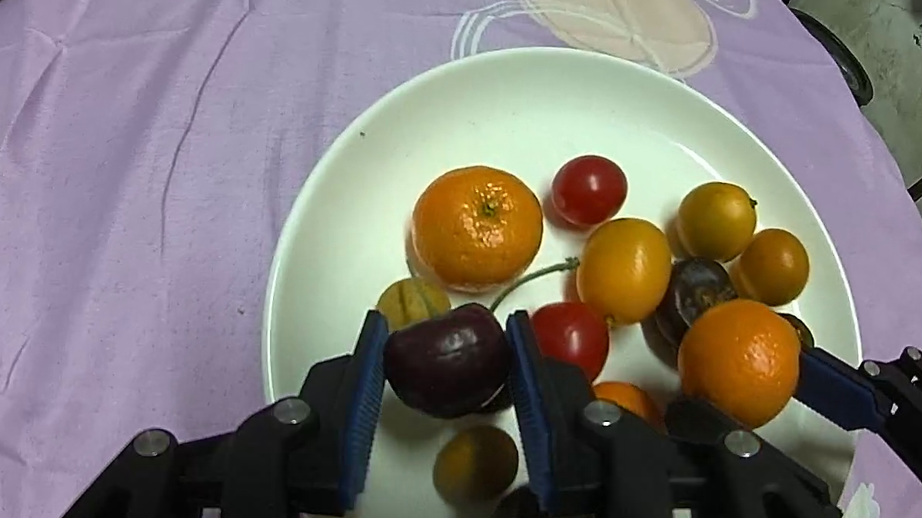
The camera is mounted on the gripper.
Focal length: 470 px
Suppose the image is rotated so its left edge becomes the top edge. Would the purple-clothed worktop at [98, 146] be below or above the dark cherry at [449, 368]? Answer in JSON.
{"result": "above"}

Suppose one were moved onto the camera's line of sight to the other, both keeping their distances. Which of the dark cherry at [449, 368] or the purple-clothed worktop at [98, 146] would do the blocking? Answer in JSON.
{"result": "the dark cherry"}

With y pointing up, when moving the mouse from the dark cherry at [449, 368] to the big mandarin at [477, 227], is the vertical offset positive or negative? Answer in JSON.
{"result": "positive"}

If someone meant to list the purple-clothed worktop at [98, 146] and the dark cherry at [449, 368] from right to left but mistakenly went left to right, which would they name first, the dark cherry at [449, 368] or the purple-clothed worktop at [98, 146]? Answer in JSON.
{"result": "the purple-clothed worktop"}

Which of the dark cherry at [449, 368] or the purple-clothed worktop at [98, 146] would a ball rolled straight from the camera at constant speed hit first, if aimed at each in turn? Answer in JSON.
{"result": "the dark cherry"}

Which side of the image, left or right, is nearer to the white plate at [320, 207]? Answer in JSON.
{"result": "left"}

